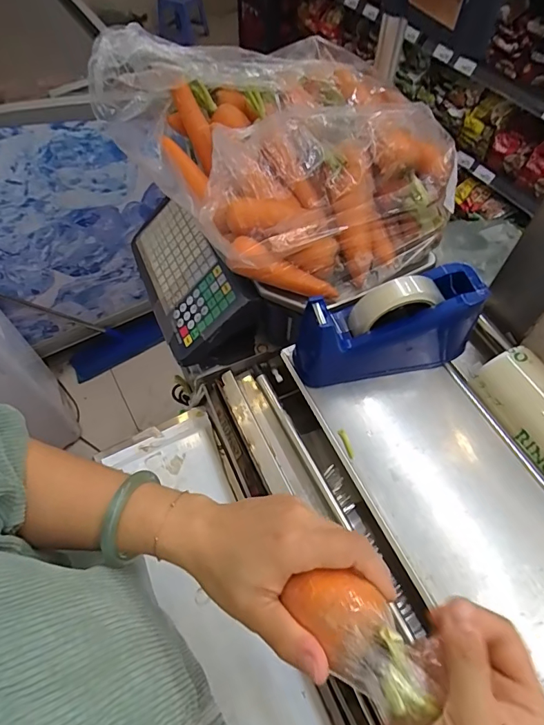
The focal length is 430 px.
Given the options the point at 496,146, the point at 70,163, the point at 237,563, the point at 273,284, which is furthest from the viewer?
the point at 496,146

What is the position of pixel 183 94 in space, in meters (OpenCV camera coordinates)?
(-0.115, -0.350, 0.561)

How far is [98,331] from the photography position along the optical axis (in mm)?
1612

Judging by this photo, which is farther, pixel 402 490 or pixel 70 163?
pixel 70 163

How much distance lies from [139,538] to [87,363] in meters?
1.47

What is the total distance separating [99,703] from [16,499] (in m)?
0.15

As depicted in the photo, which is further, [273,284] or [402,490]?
[273,284]

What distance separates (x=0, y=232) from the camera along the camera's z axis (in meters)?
1.19

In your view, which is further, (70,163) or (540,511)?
(70,163)

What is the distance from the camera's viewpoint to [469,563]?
410 mm

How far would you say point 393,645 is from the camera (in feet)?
0.71

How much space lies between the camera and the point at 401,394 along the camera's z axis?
505 mm

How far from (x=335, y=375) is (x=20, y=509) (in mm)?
335

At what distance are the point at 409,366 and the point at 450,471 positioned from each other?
129mm

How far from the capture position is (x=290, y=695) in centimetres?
38.9

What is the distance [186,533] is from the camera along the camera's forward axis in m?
0.29

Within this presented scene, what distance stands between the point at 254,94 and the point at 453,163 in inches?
10.45

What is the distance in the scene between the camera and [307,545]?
0.25 metres

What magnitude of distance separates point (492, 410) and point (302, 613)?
398 millimetres

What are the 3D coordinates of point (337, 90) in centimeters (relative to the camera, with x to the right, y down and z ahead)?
(8.2, -33.6, 53.1)

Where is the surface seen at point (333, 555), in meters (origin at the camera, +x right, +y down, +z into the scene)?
(0.036, 0.112, 0.249)

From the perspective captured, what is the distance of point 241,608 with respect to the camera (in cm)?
25.6

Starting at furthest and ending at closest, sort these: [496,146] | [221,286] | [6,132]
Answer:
1. [496,146]
2. [6,132]
3. [221,286]
